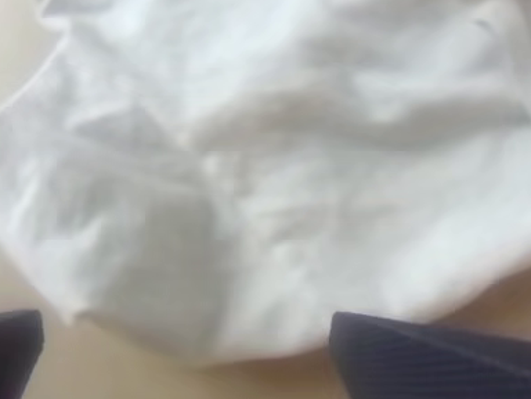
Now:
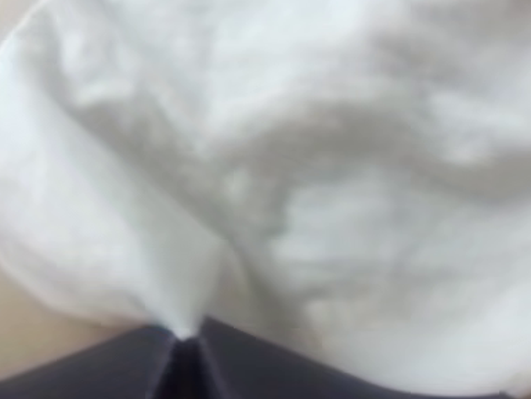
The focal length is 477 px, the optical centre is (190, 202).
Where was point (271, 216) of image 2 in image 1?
[239, 183]
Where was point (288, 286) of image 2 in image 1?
[258, 234]
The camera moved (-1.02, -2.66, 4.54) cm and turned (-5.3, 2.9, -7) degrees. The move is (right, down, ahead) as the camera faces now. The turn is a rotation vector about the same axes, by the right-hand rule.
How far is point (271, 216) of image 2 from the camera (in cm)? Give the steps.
Match in image 1: (239, 183)
Lens distortion: small
Corrected for the turn = (239, 183) rotated by (5.3, -2.9, 7) degrees = (220, 143)
Disparity in y = 143 - 216 = -73 px
Pixels from centre = 143 - 202 = -59 px
Depth = (focal length * move down - pixels from centre * move ahead) / disparity = (477 * (-2.66) - (-59) * 4.54) / (-73) = (-1268.82 - (-267.86)) / (-73) = -1000.96 / (-73) = 13.7 cm
